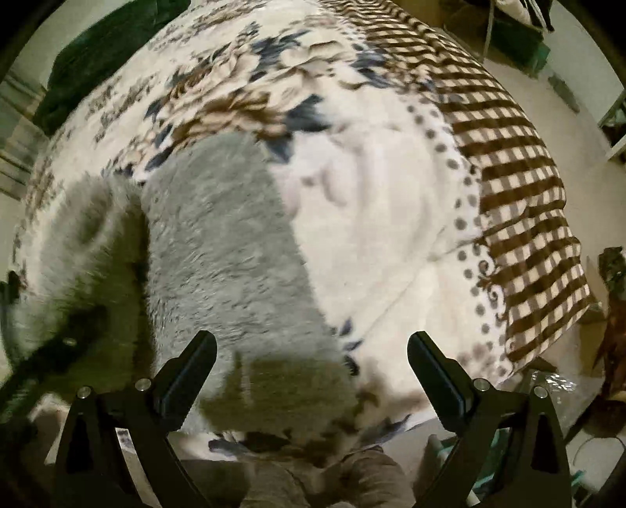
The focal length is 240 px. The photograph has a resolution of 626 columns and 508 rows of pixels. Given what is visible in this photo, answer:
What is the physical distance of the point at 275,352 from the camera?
0.571 ft

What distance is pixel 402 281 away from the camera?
206mm

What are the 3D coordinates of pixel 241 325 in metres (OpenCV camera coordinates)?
(-0.052, 0.045, 0.171)

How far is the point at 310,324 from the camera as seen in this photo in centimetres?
18.6

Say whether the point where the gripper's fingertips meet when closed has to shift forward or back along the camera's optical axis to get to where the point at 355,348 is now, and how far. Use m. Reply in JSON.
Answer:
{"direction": "forward", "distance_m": 0.075}

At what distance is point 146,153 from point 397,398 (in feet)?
1.456

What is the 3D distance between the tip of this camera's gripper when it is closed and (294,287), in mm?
61

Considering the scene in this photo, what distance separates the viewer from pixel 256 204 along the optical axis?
0.179m

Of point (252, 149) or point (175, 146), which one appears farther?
point (175, 146)

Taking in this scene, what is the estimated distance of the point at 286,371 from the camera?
6.88 inches

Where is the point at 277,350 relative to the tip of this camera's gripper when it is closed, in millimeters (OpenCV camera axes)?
(-27, 29, 45)

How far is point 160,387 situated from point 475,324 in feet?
0.841

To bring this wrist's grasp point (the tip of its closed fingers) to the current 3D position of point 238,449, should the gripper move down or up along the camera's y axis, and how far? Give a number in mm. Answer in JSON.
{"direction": "down", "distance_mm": 177}

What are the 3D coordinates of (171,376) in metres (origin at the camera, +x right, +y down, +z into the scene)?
(-0.052, 0.041, 0.072)

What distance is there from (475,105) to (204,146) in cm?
31.9

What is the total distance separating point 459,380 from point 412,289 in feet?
0.483

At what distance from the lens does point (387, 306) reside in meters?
0.206

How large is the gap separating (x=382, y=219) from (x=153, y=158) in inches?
12.18

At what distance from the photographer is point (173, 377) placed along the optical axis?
71mm

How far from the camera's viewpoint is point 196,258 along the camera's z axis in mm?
169

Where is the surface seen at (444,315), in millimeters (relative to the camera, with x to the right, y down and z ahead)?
(130, 49, 204)

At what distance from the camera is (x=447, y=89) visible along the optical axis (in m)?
0.209

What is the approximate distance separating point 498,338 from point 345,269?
185 millimetres
